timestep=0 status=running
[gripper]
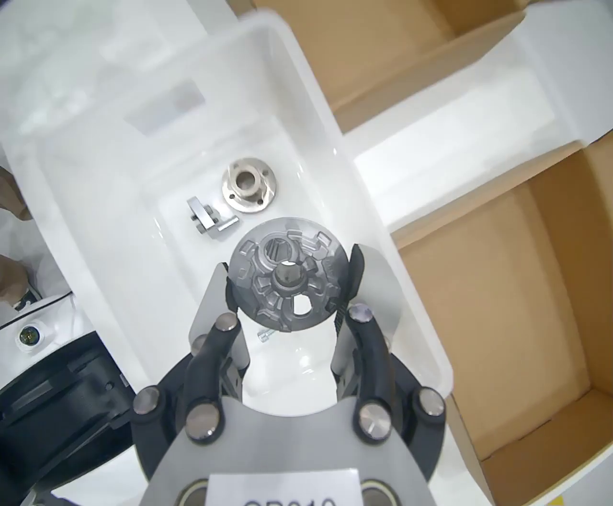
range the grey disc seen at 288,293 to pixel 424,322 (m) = 0.116
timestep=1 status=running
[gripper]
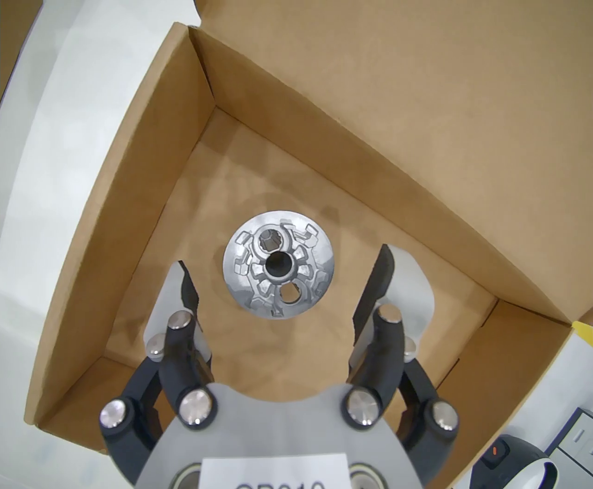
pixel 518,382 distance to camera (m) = 0.170
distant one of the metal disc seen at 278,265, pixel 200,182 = pixel 200,182
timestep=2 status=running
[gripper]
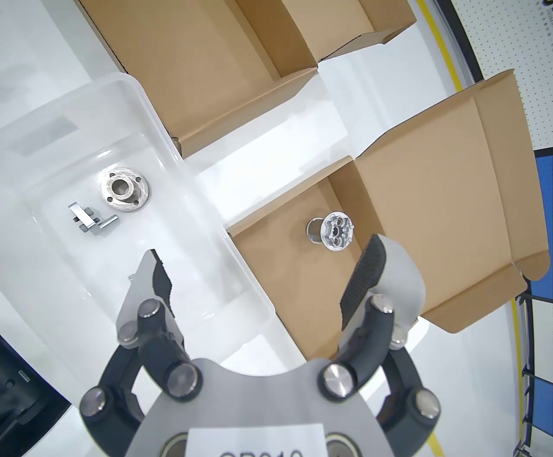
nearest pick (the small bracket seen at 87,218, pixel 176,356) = pixel 176,356
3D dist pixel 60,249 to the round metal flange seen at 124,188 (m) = 0.106
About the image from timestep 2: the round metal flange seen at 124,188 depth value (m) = 0.258
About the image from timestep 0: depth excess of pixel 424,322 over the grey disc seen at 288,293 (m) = 0.055
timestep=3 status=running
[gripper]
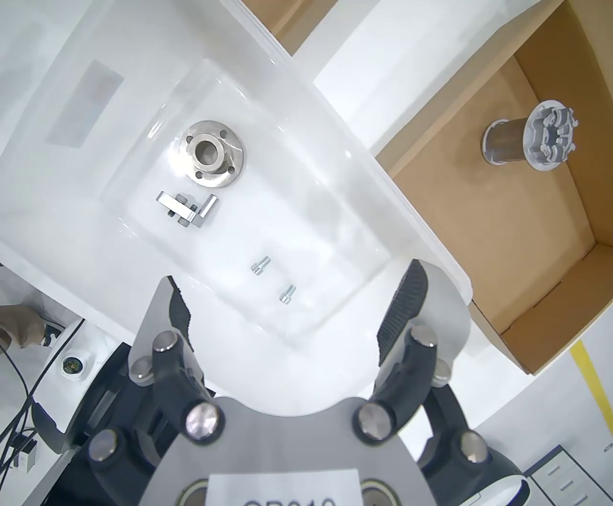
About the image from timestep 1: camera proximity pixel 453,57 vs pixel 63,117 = pixel 453,57
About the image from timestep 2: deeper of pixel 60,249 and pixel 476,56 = pixel 476,56
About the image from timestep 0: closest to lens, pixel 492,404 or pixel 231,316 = pixel 231,316
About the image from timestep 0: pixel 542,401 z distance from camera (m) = 0.256
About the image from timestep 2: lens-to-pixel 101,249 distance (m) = 0.259
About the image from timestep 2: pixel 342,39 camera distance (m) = 0.315
